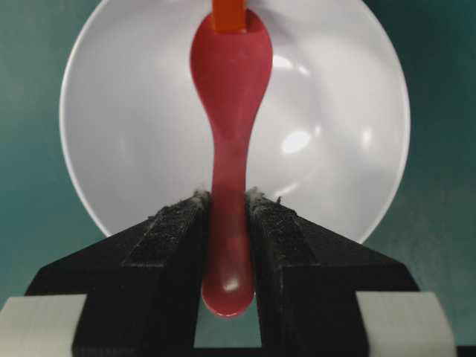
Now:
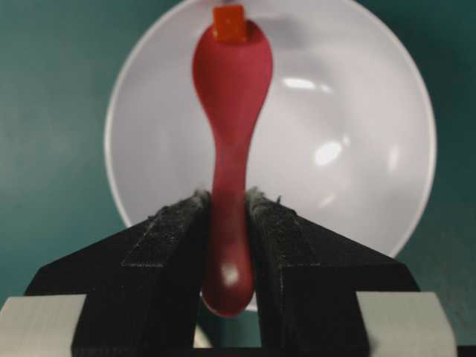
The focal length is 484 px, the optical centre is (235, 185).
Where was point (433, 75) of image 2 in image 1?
[417, 49]
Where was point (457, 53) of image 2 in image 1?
[445, 27]
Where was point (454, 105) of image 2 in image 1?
[435, 84]
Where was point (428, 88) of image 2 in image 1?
[410, 63]
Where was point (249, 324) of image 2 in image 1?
hidden
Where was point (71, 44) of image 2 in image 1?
out of view
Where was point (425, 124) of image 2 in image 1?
[402, 119]
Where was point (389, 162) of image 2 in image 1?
[361, 149]
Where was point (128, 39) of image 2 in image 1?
out of view
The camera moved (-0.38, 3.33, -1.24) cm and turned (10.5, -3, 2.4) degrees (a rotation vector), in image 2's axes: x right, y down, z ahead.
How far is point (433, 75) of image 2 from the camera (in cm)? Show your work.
In image 1: (417, 49)
Lens distortion: small
With the camera's turn undone = (417, 49) rotated by (-10.5, 3, -2.4) degrees = (436, 131)
Shift in y = 131 - 75 = 56 px
Pixels from centre = 131 - 185 = -54 px
Depth = (focal length * move down - pixels from centre * move ahead) / shift = (484 * 3.33 - (-54) * (-1.24)) / 56 = (1611.72 - 66.96) / 56 = 1544.76 / 56 = 27.6 cm
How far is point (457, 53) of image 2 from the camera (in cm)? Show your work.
In image 1: (445, 27)
Lens distortion: small
With the camera's turn undone = (445, 27) rotated by (-10.5, 3, -2.4) degrees = (461, 109)
Shift in y = 109 - 53 = 56 px
Pixels from centre = 109 - 185 = -76 px
Depth = (focal length * move down - pixels from centre * move ahead) / shift = (484 * 3.33 - (-76) * (-1.24)) / 56 = (1611.72 - 94.24) / 56 = 1517.48 / 56 = 27.1 cm
